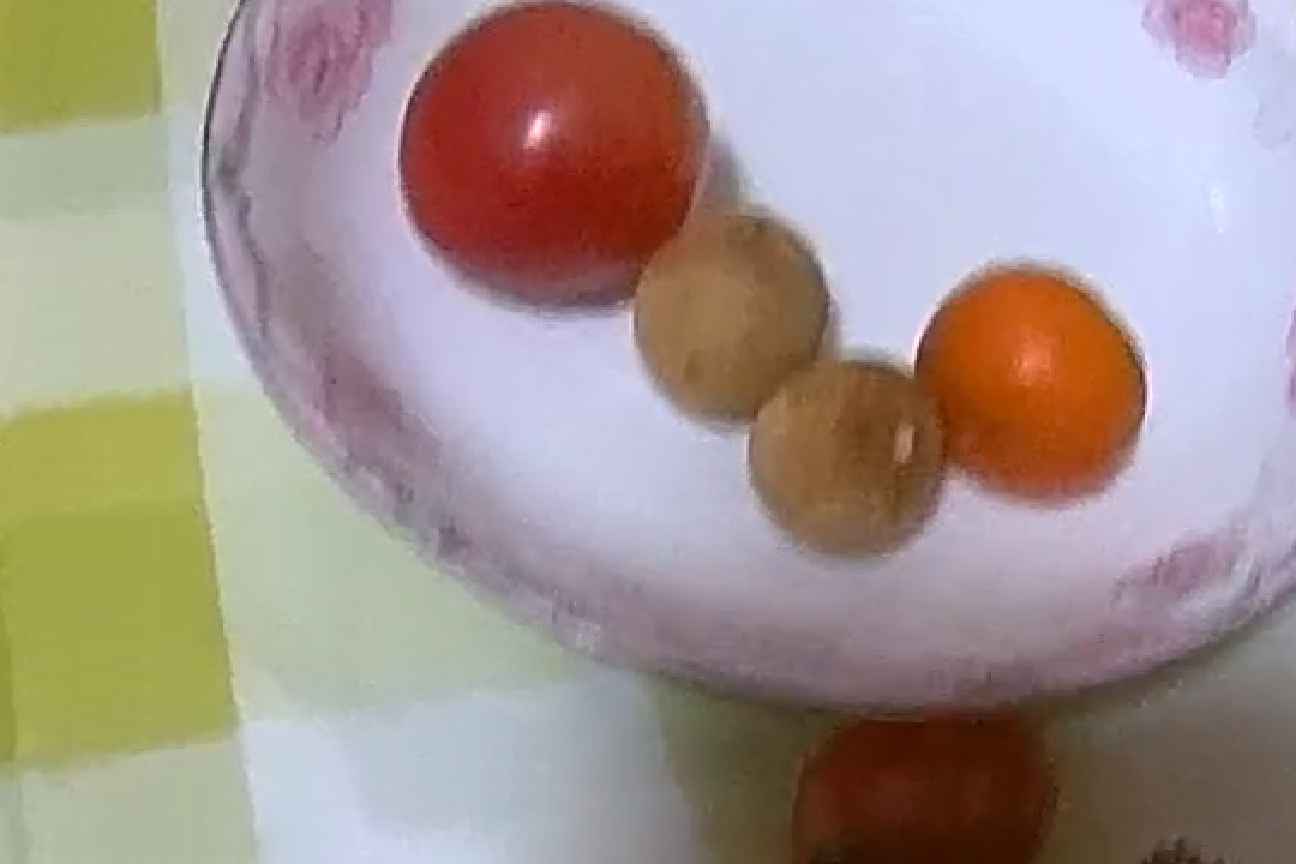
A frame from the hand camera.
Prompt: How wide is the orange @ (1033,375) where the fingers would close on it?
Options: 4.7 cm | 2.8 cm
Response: 2.8 cm

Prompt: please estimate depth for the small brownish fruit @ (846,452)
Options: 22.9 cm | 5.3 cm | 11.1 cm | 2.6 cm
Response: 22.9 cm

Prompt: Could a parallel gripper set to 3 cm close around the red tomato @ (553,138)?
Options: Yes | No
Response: No

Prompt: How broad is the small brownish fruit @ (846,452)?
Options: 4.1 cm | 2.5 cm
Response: 2.5 cm

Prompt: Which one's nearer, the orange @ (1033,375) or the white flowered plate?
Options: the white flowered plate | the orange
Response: the orange

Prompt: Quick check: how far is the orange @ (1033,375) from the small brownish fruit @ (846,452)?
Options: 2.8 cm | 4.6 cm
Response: 2.8 cm

